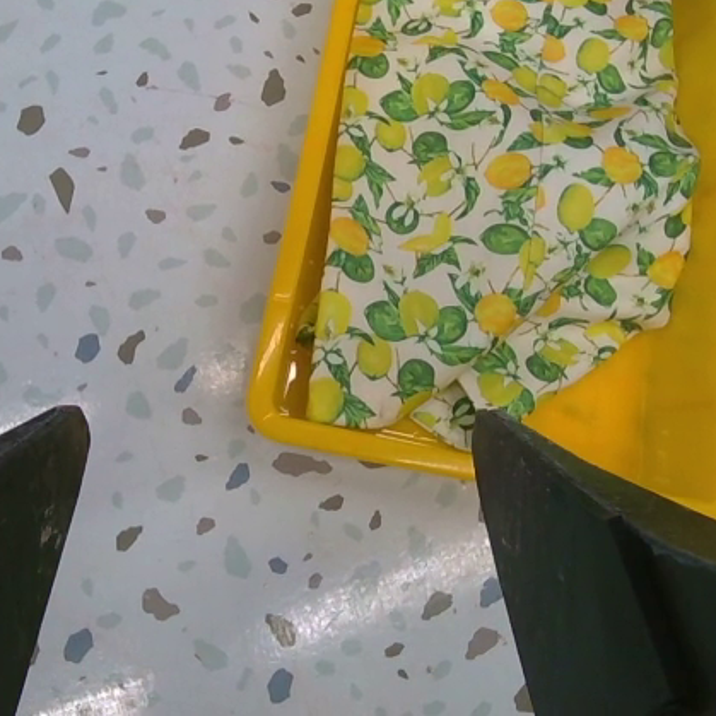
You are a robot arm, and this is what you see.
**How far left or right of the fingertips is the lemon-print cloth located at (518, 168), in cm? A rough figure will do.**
right 12 cm

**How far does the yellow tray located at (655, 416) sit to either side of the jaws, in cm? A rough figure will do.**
right 20 cm

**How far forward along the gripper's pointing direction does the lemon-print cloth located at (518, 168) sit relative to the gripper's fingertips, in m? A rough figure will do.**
0.21 m

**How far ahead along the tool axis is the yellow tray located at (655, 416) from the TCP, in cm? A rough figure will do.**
13 cm

